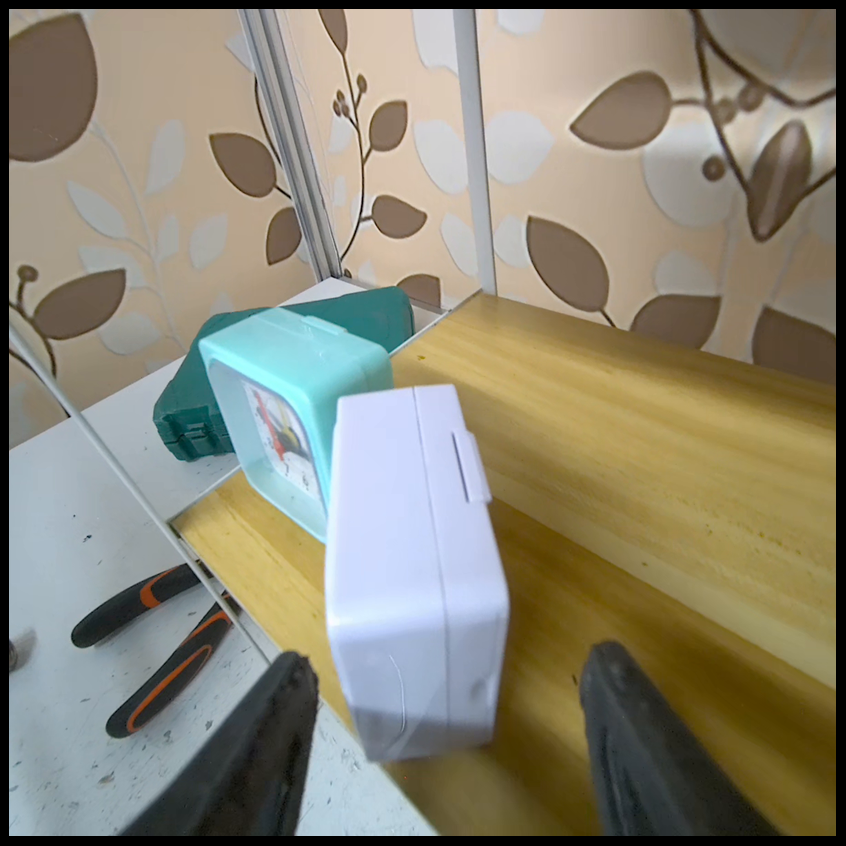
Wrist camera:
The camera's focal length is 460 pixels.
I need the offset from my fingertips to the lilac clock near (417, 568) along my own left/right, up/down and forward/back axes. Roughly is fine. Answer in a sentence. Using the gripper's own axes, the move from the fingertips to the lilac clock near (417, 568) is 0 inches to the left, 1 inch up and 0 inches forward.
